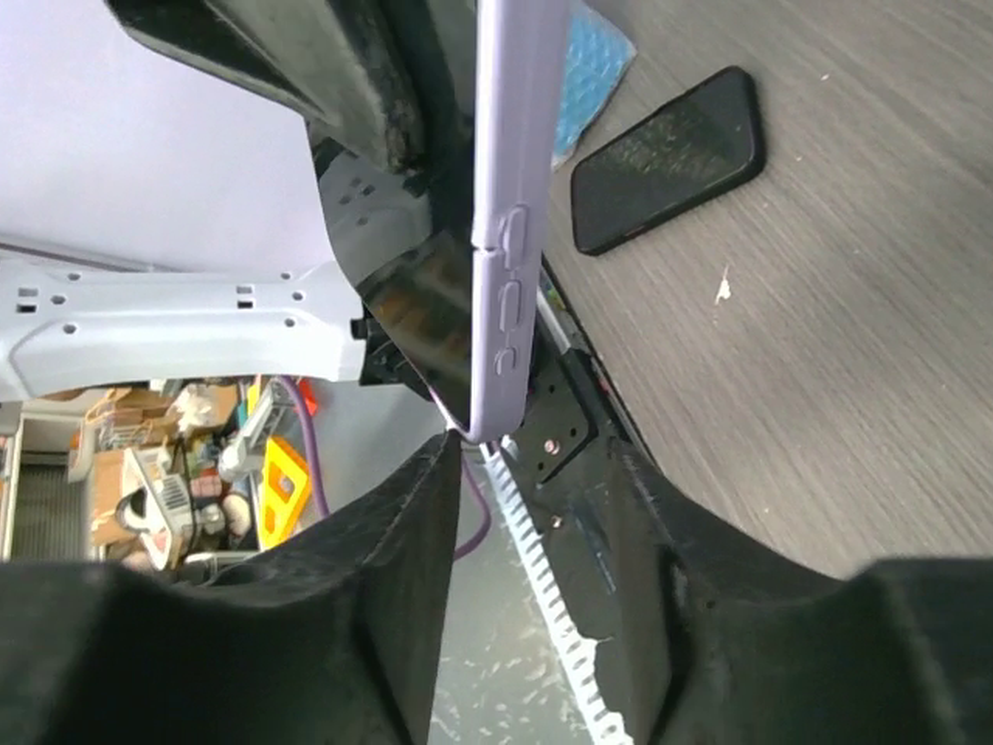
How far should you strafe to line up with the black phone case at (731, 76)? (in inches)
right: 4.5 inches
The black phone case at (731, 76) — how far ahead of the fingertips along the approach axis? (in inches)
roughly 12.4 inches
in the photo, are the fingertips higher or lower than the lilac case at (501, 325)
lower
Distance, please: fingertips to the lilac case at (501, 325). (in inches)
roughly 1.7 inches
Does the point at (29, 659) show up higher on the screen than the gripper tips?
no
